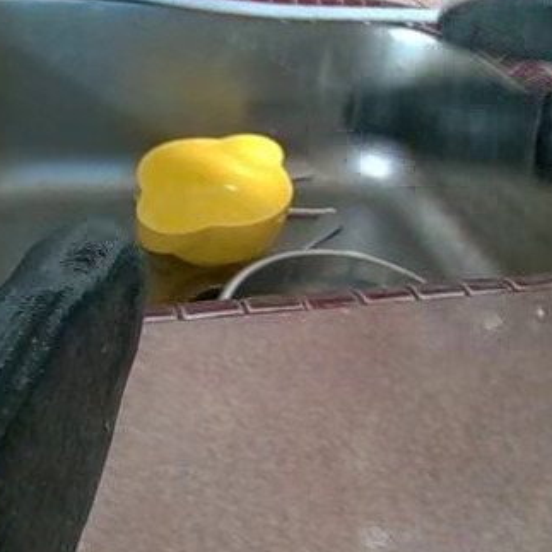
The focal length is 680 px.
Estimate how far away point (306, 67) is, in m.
0.52
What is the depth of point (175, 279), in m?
0.45
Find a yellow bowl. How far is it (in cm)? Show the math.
Pixel: (214, 193)
Endpoints: (136, 207), (293, 195)
Size in the image = √((293 - 136)² + (207 - 195)²) = 157 px
Actual size ≈ 10.7 cm
Distance = focal length × actual size / size in the image = 680 × 10.7 / 157 = 46.3 cm
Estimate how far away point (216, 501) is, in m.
0.15
